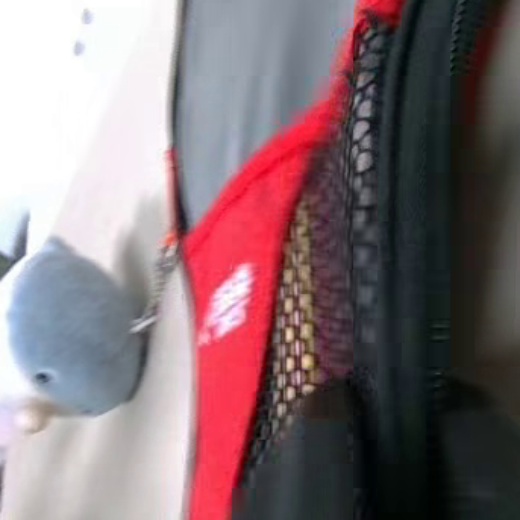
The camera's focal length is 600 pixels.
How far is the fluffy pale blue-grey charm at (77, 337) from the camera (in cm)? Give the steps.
True size ~ 8.9 cm
Edge pixels: (12, 272), (133, 393)
Size in the image = sqrt((133 - 12)**2 + (393 - 272)**2) = 171 px
Depth = focal length * true size / size in the image = 600 * 8.9 / 171 = 31.2 cm
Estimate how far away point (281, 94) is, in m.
0.185
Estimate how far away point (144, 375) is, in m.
0.335
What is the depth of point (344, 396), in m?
0.077
